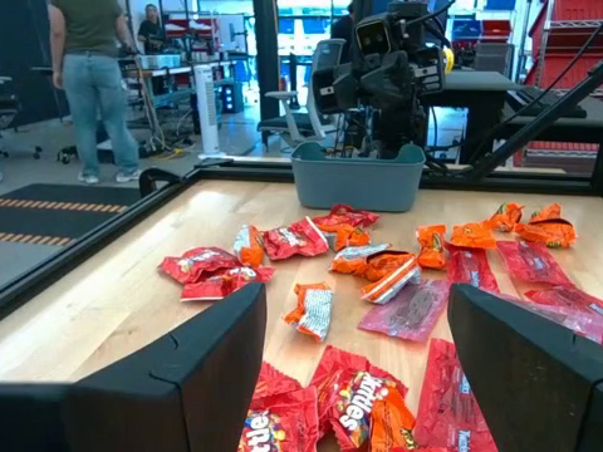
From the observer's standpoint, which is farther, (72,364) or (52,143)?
(52,143)

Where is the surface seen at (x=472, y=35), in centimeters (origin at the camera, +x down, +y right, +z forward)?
(-160.9, 145.2, 334.8)

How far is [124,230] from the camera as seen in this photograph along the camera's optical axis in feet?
1.867

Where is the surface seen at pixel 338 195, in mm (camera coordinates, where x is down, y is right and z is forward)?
(-47, 57, 618)

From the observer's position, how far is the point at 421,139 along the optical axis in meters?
0.692

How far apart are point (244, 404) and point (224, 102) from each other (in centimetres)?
446.1

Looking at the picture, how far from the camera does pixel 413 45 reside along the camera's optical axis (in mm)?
561

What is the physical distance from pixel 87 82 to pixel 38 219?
91.5 centimetres

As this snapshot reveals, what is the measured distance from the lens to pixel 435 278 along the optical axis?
0.440 meters

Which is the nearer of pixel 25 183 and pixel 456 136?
pixel 456 136

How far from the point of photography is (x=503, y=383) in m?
0.078

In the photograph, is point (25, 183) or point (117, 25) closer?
point (117, 25)

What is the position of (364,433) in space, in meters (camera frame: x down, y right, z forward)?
(0.126, 0.039, 0.242)

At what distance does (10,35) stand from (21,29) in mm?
137

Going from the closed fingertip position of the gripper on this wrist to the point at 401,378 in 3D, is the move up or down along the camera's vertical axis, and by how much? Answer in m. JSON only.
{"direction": "down", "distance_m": 0.095}

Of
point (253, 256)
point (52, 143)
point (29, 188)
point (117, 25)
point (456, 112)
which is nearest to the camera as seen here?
point (253, 256)

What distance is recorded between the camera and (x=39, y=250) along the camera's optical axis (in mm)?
2238

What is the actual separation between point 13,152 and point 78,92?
174.9 cm

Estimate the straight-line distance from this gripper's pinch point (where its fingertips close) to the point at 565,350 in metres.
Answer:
0.052

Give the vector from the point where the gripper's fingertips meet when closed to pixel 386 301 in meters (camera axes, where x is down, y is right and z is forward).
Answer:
(0.054, 0.066, 0.286)

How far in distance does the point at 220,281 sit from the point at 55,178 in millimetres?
3396

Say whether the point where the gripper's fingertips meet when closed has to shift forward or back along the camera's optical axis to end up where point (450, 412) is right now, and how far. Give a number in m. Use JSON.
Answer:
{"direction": "forward", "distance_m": 0.159}

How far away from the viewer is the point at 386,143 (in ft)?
2.307

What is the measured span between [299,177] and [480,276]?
0.304 m

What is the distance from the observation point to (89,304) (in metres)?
0.409

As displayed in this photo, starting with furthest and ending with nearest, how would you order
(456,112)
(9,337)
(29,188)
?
(29,188) > (456,112) > (9,337)

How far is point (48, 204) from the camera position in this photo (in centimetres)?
281.9
